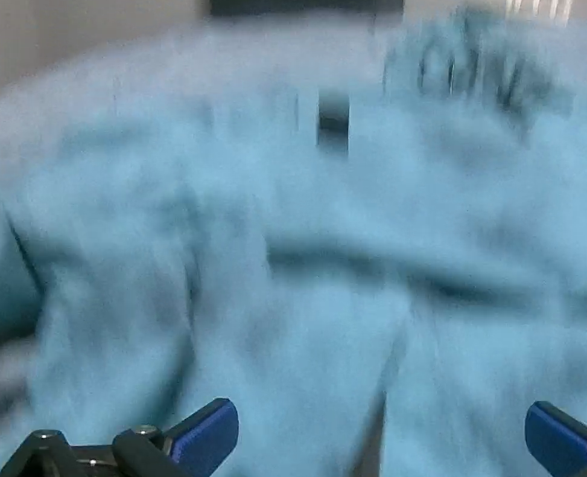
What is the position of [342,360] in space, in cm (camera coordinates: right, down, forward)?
(2.1, 5.4, 19.4)

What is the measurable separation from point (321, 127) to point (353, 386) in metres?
0.240

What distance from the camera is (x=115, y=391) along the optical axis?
17.9cm

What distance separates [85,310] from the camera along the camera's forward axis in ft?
0.669

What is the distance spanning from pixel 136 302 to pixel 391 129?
0.246 meters

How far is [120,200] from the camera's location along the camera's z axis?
0.961 feet

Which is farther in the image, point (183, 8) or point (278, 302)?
point (183, 8)

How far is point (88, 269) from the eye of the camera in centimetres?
21.0

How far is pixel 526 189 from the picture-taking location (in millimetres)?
283

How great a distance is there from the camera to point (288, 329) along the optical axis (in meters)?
0.212

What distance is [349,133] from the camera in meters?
0.356

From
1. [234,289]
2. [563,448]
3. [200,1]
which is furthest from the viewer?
[200,1]

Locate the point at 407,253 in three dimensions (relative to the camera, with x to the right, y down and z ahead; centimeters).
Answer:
(6.2, 0.8, 24.1)

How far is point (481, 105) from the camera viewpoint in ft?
1.348

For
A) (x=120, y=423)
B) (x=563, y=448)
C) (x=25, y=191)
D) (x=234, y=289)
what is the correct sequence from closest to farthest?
(x=563, y=448), (x=120, y=423), (x=234, y=289), (x=25, y=191)

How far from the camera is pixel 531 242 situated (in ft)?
0.782

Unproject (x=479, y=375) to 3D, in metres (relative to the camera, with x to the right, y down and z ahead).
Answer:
(0.081, 0.060, 0.178)

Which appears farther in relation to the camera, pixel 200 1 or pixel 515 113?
pixel 200 1

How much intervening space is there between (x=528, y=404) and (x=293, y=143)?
0.834 ft

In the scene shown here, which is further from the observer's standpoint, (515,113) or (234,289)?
(515,113)

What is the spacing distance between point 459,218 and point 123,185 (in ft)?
0.753

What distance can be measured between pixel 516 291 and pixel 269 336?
128mm

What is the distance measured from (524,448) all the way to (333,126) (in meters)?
0.286
